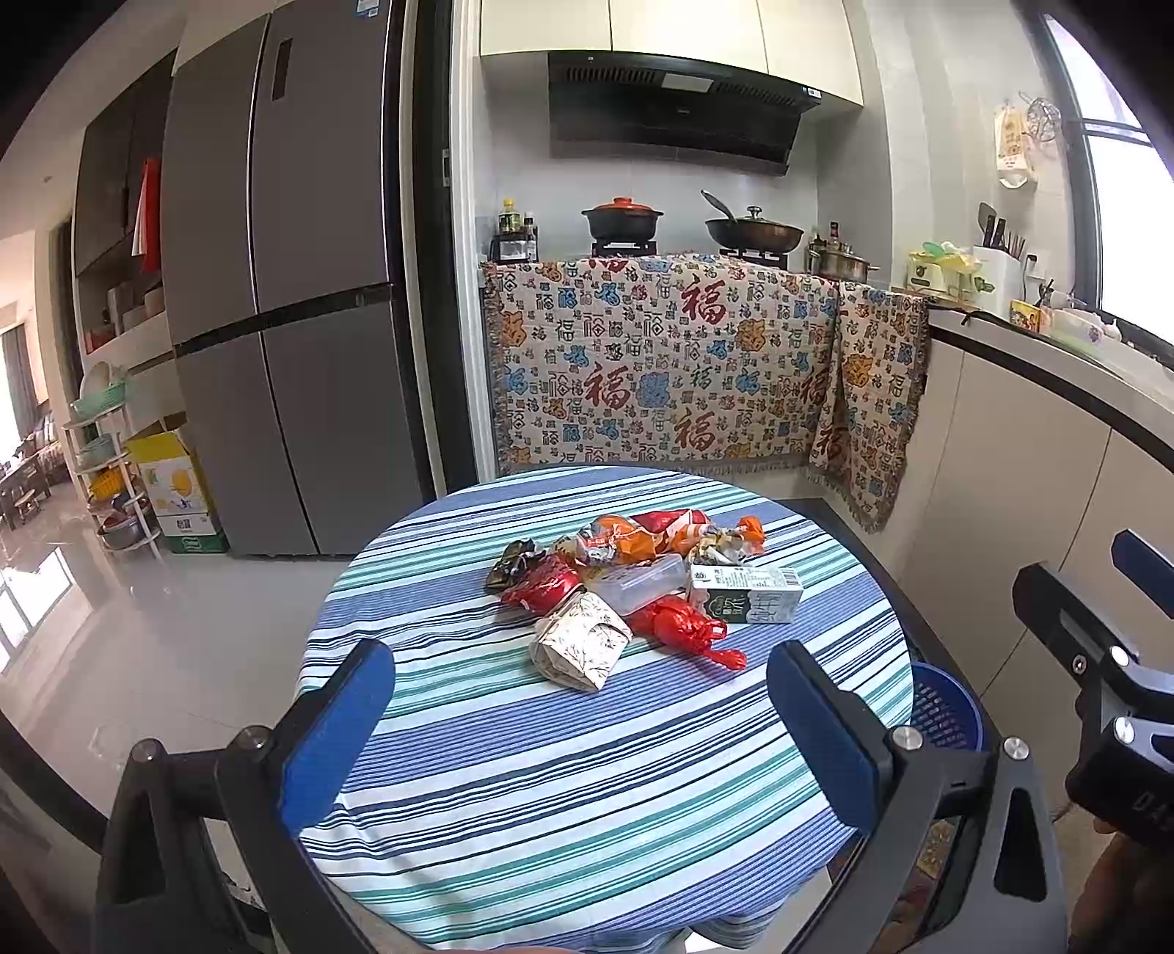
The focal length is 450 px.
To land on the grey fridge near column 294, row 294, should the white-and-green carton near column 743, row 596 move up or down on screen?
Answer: up
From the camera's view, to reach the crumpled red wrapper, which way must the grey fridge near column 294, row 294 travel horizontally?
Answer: right
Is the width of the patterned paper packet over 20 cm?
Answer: Nope.
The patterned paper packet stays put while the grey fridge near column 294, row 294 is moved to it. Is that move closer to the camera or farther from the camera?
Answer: closer
